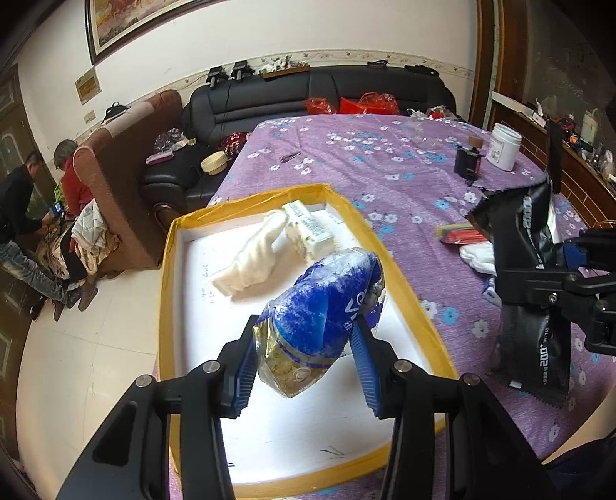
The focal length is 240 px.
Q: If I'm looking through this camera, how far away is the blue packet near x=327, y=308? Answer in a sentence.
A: The blue packet near x=327, y=308 lies at roughly 10.4 cm from the camera.
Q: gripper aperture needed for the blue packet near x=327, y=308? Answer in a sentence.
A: The span of the blue packet near x=327, y=308 from edge to edge is 3.9 cm.
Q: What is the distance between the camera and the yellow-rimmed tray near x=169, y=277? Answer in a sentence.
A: The yellow-rimmed tray near x=169, y=277 is at a depth of 23.2 cm.
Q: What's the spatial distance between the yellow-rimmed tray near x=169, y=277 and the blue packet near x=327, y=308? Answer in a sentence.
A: The distance separating the yellow-rimmed tray near x=169, y=277 and the blue packet near x=327, y=308 is roughly 20.6 cm.
